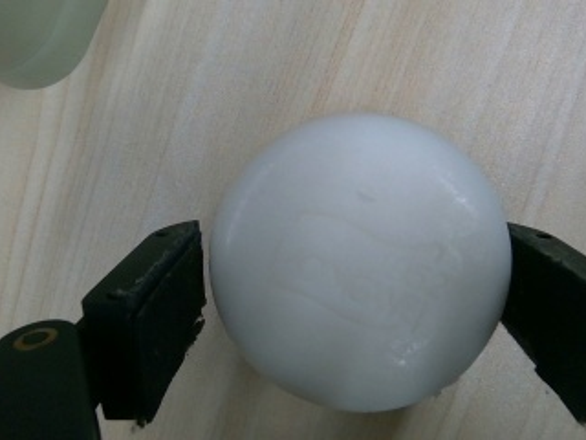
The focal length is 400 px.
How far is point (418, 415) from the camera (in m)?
0.119
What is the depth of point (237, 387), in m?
0.122
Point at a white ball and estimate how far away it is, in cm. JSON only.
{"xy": [361, 244], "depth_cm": 8.0}
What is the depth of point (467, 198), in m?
0.080
